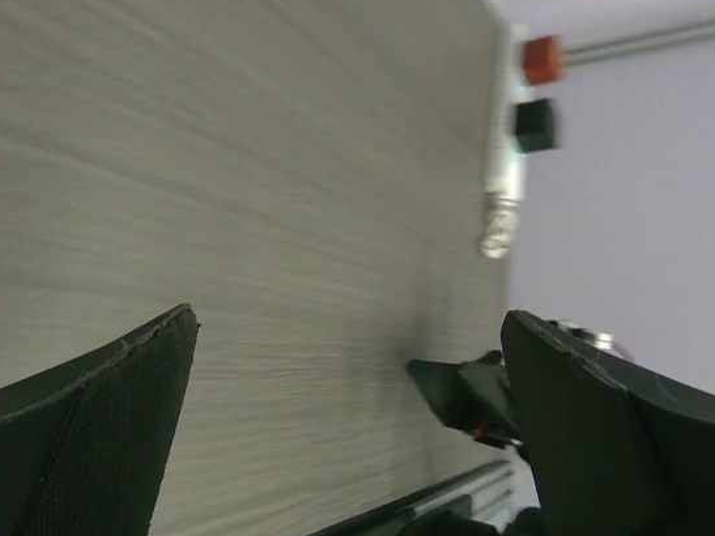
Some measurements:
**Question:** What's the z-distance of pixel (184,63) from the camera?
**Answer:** 304 millimeters

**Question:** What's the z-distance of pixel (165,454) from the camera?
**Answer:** 127 millimeters

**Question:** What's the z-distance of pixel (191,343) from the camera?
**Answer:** 147 millimeters

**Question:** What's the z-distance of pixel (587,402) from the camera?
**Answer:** 96 millimeters

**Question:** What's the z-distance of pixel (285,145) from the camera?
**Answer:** 380 millimeters

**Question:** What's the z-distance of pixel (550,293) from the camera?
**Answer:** 852 millimeters

